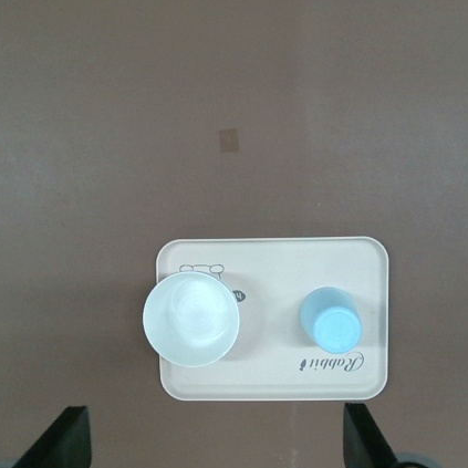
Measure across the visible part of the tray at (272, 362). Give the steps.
Physical size ≈ 22.0 cm
Edges: (272, 239), (272, 399)
Apparent size = 399 - 239 = 160 px
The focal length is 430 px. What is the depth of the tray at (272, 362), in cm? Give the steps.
Depth = focal length · physical size / apparent size = 430 · 22.0 / 160 = 59.1 cm
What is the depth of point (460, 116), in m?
0.55
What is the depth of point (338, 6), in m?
0.54
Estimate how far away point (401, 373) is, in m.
0.58
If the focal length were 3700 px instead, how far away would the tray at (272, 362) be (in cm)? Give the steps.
Depth = focal length · physical size / apparent size = 3700 · 22.0 / 160 = 508.8 cm
